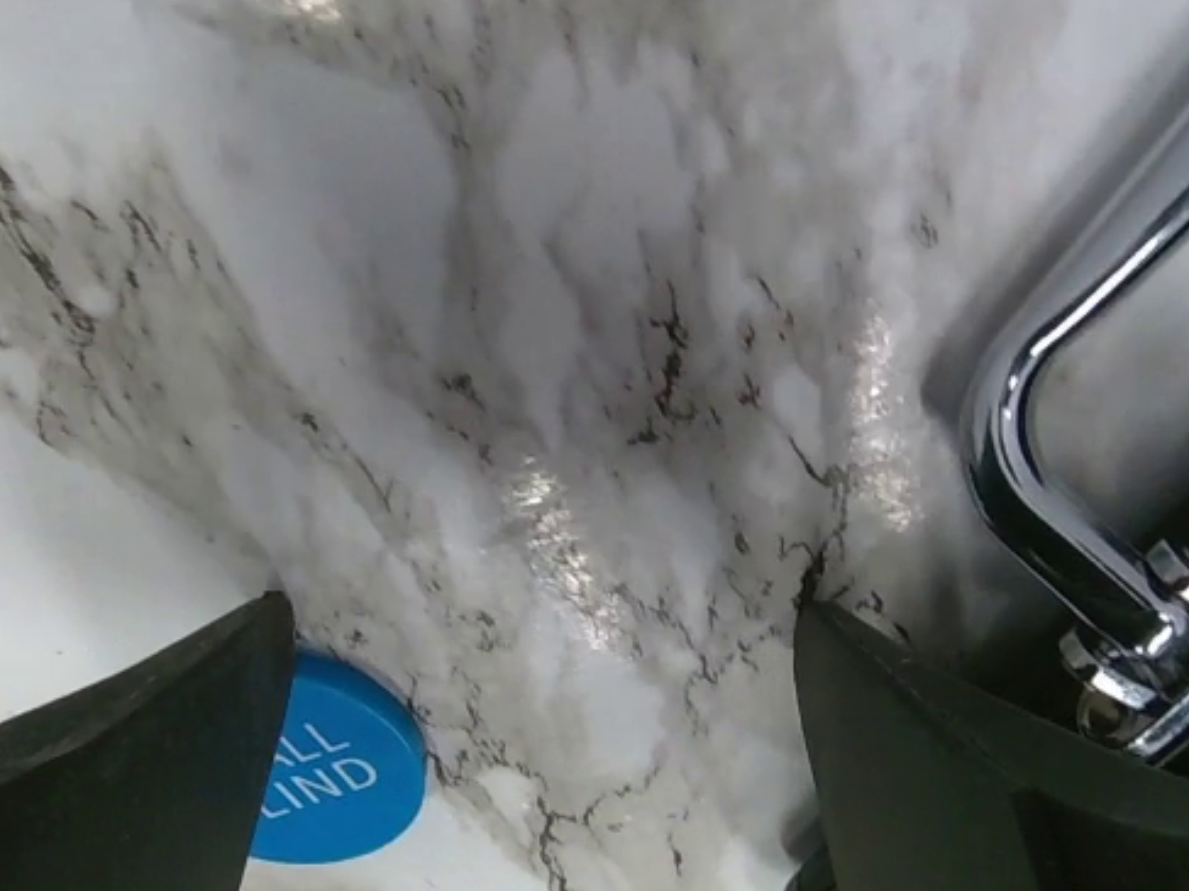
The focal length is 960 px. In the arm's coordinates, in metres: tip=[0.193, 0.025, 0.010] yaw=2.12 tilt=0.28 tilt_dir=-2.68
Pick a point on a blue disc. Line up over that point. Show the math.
Blue disc: pixel (347, 779)
Spot straight below the gripper: (544, 618)
Gap right in the picture ~ -0.035 m
Gap up in the picture ~ -0.034 m
Picture right, in the arm's axes = (cos(yaw), sin(yaw)) = (cos(2.12), sin(2.12)) = (-0.522, 0.853)
Picture up, in the arm's axes = (-sin(yaw), cos(yaw)) = (-0.853, -0.522)
Move = gap right * picture right + gap up * picture up = -0.035 * (-0.522, 0.853) + (-0.034) * (-0.853, -0.522) = (0.047, -0.012) m
Target = tip + move = (0.193, 0.025) + (0.047, -0.012) = (0.240, 0.013) m
Distance to move = sqrt(0.047**2 + (-0.012)**2) = 0.049 m
Lined up before the move (within 0.02 m)? 0.049 >= 0.02, so no
